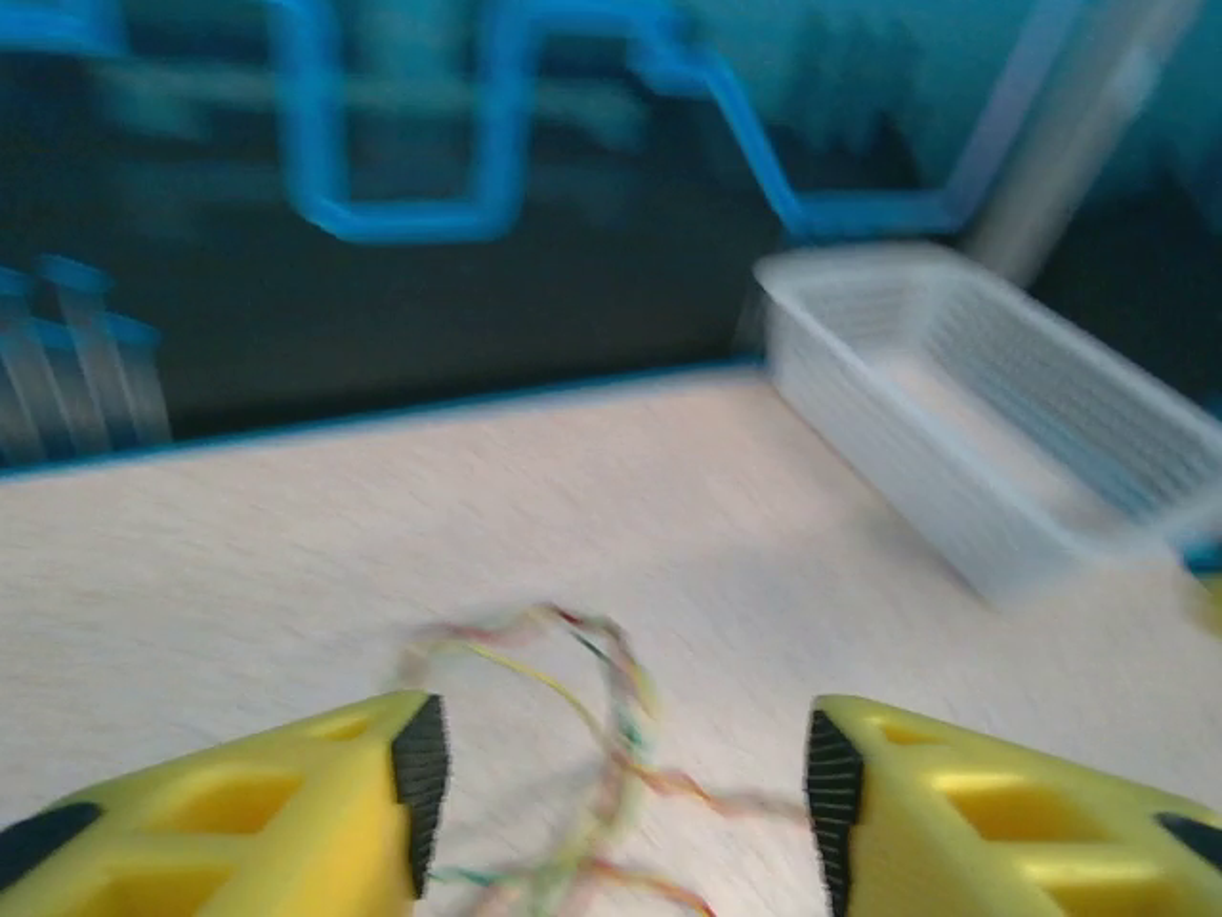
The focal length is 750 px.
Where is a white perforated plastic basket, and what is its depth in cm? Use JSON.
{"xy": [1024, 447], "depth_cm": 67.3}
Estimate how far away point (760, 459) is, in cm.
60.2
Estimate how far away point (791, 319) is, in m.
0.618
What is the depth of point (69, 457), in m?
0.492
